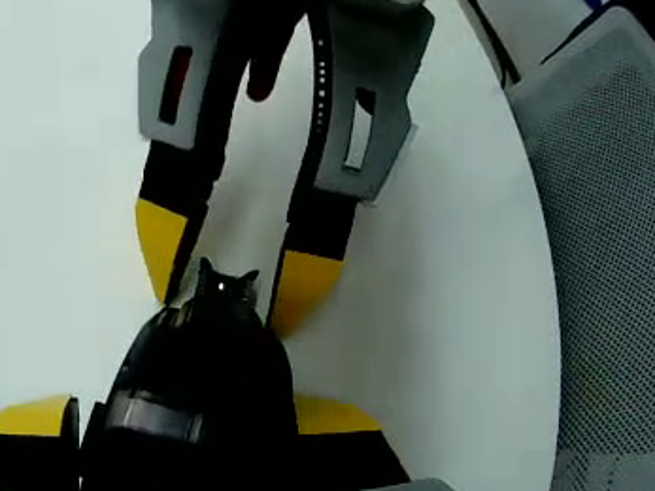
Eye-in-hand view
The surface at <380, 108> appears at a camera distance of 12 centimetres.
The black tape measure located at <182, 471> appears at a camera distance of 7 centimetres.
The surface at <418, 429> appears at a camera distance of 18 centimetres.
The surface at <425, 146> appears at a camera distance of 27 centimetres.
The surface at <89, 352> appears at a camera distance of 15 centimetres.
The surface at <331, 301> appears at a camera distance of 20 centimetres.
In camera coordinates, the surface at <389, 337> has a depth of 20 centimetres.
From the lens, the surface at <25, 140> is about 17 centimetres away.
